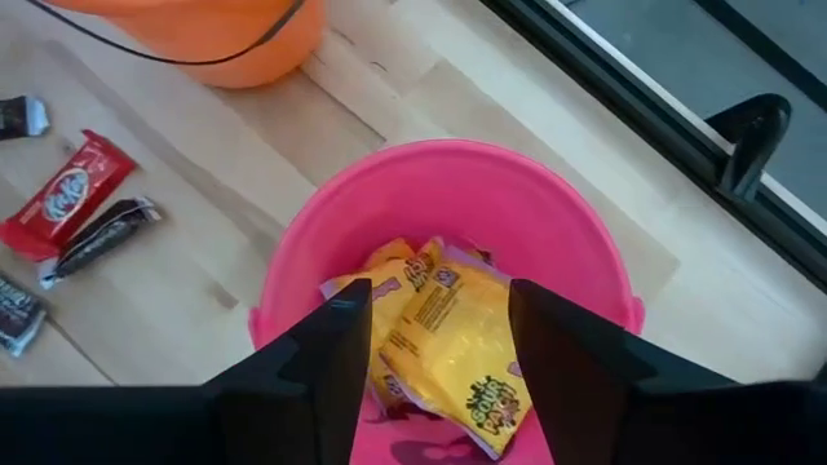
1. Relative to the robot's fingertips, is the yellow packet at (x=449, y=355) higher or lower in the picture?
lower
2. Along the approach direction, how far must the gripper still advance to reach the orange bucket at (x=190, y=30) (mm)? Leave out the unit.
100
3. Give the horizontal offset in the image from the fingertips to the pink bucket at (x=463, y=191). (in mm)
right by 14
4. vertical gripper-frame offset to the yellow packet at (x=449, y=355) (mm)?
down by 76
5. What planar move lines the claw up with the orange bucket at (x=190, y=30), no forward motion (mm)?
left by 105 and up by 73
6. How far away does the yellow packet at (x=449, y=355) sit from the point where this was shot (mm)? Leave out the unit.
209
